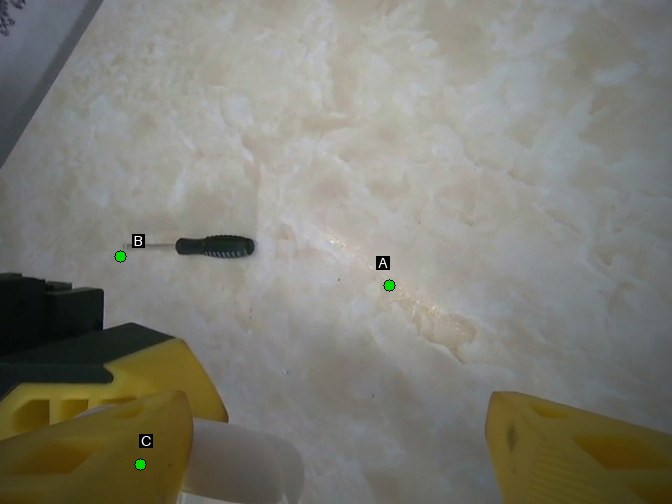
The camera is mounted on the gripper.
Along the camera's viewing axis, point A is 30.4 centimeters out.
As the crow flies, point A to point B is 26.7 centimeters.
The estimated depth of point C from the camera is 7.1 centimeters.
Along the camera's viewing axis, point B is 39.9 centimeters out.
